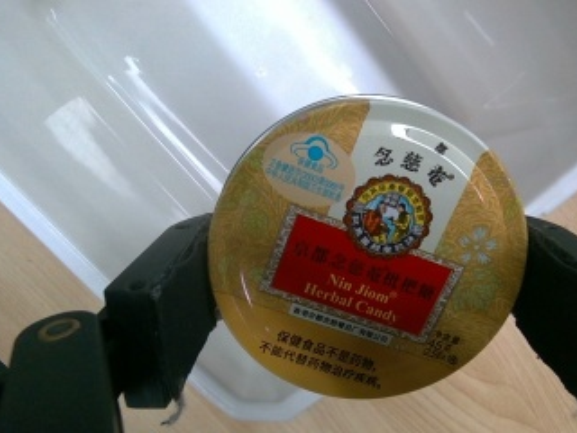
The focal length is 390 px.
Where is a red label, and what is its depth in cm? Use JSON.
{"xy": [386, 291], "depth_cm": 7.5}
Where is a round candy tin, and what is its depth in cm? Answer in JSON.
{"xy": [368, 244], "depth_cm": 7.3}
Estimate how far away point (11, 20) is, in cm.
22.0
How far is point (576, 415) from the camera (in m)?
0.28
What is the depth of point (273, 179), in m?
0.07
